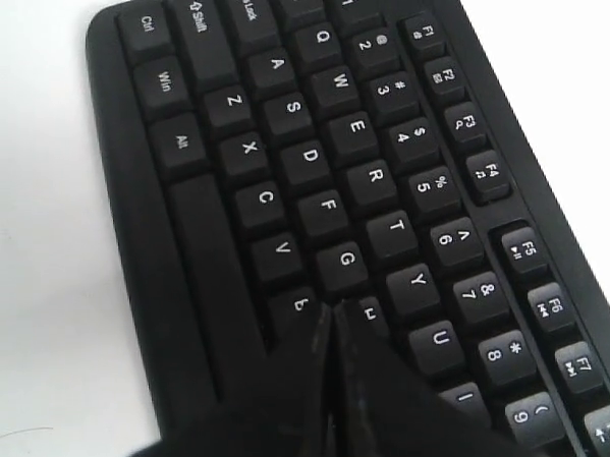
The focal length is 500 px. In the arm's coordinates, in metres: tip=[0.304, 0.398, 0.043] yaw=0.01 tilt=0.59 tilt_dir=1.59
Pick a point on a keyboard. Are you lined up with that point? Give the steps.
Keyboard: at (307, 153)
Spot straight below the gripper: (328, 359)
Gap right in the image ≈ -0.008 m
Gap up in the image ≈ 0.069 m
Image right, in the arm's axes = (cos(yaw), sin(yaw)) = (cos(0.01), sin(0.01)) = (1.000, 0.010)
Image up, in the arm's axes = (-sin(yaw), cos(yaw)) = (-0.010, 1.000)
Move = gap right × image right + gap up × image up = -0.008 × (1.000, 0.010) + 0.069 × (-0.010, 1.000) = (-0.009, 0.069) m
Goal = tip + move = (0.304, 0.398) + (-0.009, 0.069) = (0.295, 0.467) m
Length of the move = √((-0.009)² + 0.069²) = 0.070 m
Lined up (within 0.02 m)? 0.070 ≥ 0.02, so no
